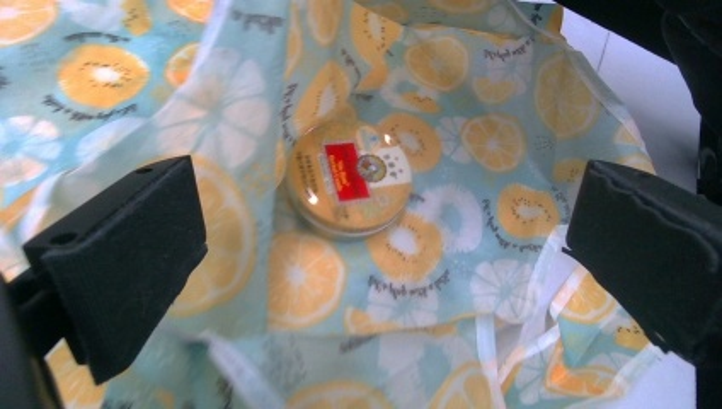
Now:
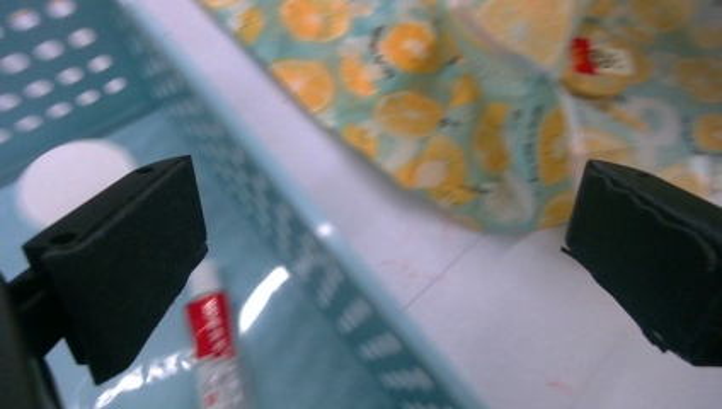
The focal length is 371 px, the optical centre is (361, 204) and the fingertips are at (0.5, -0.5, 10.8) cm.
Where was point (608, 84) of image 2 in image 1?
[383, 206]
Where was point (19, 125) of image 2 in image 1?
out of view
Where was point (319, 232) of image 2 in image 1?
out of view
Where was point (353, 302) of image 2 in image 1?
out of view
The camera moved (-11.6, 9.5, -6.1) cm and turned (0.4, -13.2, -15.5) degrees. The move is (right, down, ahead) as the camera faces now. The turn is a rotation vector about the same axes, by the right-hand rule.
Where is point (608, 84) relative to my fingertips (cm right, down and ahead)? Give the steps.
Match in image 1: (383, 206)
Lens distortion: small
Without the rotation = (383, 206) rotated by (-0.4, 13.2, 15.5) degrees = (469, 227)
Parallax in y = 227 − 84 = 143 px
Pixels from centre = 227 − 204 = 23 px
Depth = (focal length × move down − pixels from centre × move ahead) ÷ parallax = (371 × 9.5 − 23 × (-6.1)) ÷ 143 = (3524.5 − (-140.3)) ÷ 143 = 3664.8 ÷ 143 = 25.6 cm
Right of the camera ≈ 17.3 cm
Down from the camera ≈ -8.4 cm
Offset = (right, down, depth) − fingertips = (17.3, -8.4, 25.6) − (0.5, -0.5, 10.8) = (16.8, -7.9, 14.8) cm
Is that point where the fingertips would close? no
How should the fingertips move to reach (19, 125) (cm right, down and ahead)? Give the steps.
Match in image 1: out of view, so can't triangulate
Depth by eye ≈ 18.5 cm
Right of the camera ≈ -17.2 cm
Down from the camera ≈ -4.0 cm
Offset = (right, down, depth) − fingertips = (-17.2, -4.0, 18.5) − (0.5, -0.5, 10.8) = (-17.7, -3.5, 7.7) cm
Is that point where the fingertips would close? no
